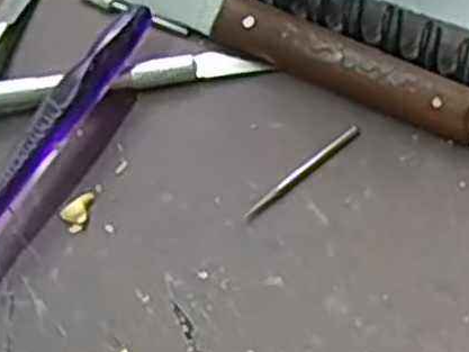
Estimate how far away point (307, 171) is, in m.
0.249
